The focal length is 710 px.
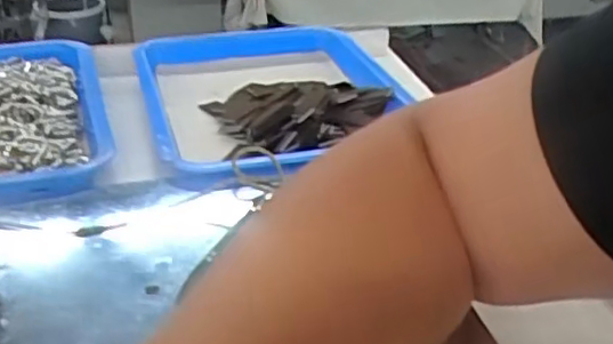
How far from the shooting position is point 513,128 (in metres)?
0.359

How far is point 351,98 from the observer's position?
0.606 meters

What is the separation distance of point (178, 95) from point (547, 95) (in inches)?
17.76

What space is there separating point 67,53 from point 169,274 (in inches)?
14.58

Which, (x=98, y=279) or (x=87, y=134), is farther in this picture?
(x=87, y=134)

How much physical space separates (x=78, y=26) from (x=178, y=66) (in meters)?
2.021

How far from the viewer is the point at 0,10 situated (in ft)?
8.723

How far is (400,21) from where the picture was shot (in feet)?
6.938

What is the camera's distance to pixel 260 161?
1.675 ft

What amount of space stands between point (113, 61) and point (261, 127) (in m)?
0.205

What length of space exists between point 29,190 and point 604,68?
1.283 feet

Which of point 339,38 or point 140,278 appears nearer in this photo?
point 140,278

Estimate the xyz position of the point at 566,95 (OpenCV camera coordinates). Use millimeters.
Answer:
(106, -31, 289)

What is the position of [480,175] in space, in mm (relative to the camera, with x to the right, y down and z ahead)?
(88, 2, 360)

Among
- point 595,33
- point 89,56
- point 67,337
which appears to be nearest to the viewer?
point 595,33

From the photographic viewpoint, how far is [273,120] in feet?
1.922

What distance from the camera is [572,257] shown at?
31.4 cm

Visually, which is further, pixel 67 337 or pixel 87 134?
pixel 87 134

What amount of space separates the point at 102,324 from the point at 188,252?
73 mm

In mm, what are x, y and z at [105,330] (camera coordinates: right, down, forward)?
(-107, 84, 377)

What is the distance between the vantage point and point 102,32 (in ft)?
8.502

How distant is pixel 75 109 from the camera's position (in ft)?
2.025

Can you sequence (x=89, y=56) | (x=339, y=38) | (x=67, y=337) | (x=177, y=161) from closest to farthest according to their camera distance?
(x=67, y=337) → (x=177, y=161) → (x=89, y=56) → (x=339, y=38)
